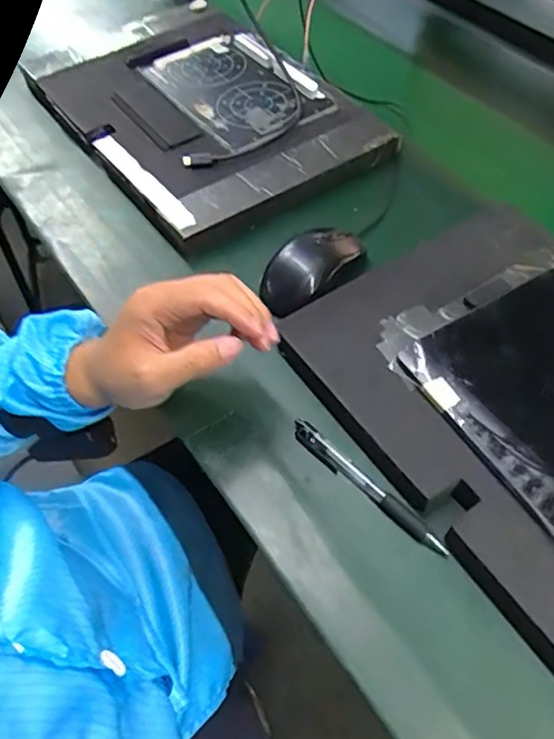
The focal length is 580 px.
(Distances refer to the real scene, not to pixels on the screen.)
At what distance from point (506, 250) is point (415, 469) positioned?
0.23 m

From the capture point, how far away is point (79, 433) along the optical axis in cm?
48.2

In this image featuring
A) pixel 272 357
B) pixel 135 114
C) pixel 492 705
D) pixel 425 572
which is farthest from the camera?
pixel 135 114

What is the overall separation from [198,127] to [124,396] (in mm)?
351

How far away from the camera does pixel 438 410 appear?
410mm

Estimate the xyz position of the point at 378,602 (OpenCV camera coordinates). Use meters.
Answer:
(0.064, 0.147, 0.362)

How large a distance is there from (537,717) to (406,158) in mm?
527

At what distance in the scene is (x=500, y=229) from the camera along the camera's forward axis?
520 millimetres

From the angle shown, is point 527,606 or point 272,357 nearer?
point 527,606

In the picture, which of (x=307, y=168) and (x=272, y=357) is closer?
(x=272, y=357)

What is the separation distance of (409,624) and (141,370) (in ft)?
0.75

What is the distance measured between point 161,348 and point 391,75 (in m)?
0.60

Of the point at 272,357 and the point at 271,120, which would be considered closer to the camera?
the point at 272,357

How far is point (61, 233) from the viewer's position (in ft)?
1.94

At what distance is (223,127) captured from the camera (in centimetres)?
60.8

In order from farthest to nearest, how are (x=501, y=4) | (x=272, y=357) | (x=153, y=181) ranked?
1. (x=501, y=4)
2. (x=153, y=181)
3. (x=272, y=357)

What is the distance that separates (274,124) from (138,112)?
14.5 centimetres

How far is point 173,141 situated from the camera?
60.0 centimetres

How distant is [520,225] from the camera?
520 millimetres

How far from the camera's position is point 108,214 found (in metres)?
0.58

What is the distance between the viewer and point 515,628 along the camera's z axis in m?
0.35

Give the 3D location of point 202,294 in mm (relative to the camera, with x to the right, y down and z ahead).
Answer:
(-46, -46, 364)

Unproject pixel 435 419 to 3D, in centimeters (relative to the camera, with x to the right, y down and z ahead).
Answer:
(11.2, 3.6, 40.8)
